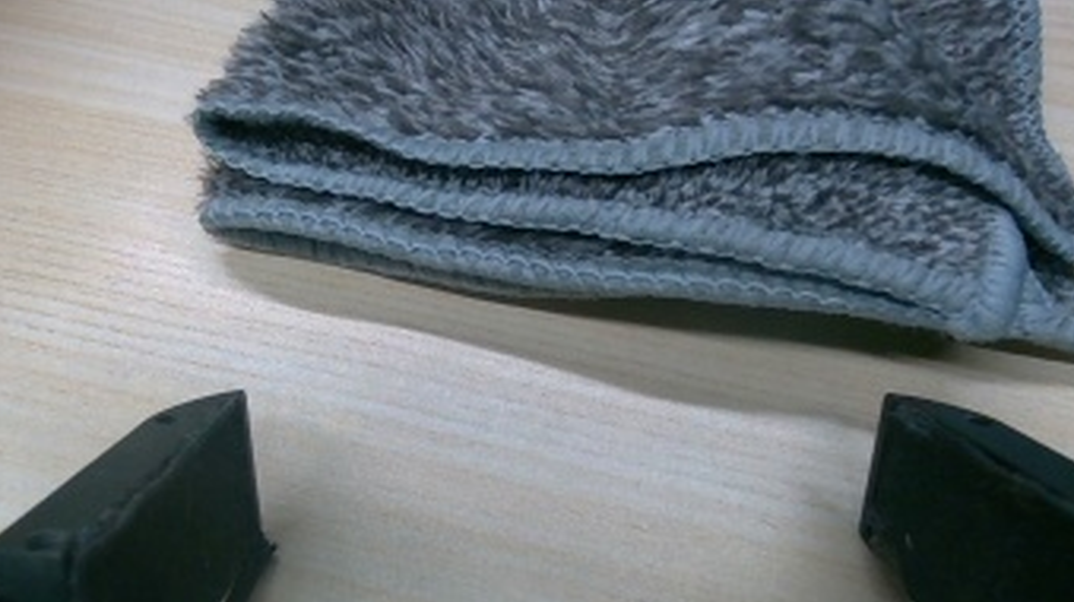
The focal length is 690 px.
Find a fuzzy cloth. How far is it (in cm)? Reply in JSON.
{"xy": [749, 150], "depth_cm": 9.7}
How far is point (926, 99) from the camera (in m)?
0.096
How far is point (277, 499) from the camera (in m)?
0.102
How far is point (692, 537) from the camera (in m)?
0.100
